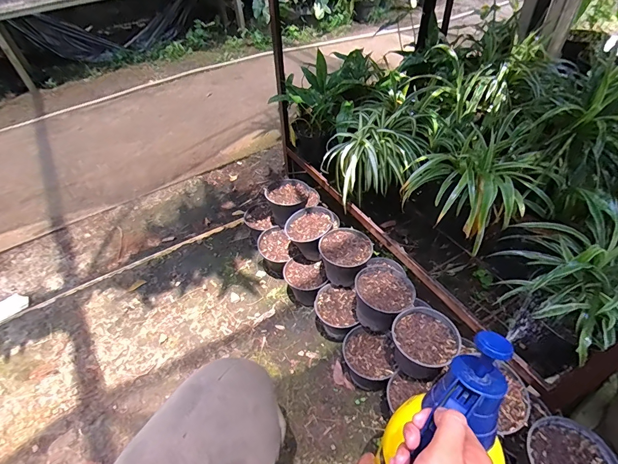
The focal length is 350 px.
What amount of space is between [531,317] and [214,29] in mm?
2609

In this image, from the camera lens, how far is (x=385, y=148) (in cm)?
88.7

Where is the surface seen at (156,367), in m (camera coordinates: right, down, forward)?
(-0.367, 0.327, 0.837)

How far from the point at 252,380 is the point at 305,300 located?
18.90 inches

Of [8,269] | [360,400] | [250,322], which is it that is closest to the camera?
[360,400]

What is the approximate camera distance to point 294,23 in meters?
2.398

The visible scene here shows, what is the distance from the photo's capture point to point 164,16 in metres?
2.365

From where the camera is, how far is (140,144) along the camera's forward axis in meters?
1.553

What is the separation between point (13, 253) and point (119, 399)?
0.727 metres

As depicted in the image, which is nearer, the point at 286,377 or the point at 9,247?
the point at 286,377

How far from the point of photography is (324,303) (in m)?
0.837

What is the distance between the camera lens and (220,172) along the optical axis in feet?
4.589

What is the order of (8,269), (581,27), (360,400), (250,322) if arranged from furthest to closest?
(581,27)
(8,269)
(250,322)
(360,400)

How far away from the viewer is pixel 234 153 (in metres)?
1.468

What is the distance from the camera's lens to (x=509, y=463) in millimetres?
589

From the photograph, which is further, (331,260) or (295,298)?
(295,298)

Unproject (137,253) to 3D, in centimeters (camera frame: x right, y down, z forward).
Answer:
(-54.4, 7.0, 110.2)

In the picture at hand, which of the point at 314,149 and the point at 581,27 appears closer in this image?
the point at 314,149

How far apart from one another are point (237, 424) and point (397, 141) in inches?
29.39

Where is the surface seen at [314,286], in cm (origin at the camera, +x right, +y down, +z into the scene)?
(1.3, 13.7, 87.0)

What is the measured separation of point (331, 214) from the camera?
892 millimetres

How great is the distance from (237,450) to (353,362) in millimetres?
358

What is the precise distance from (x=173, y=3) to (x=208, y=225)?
202.4 centimetres
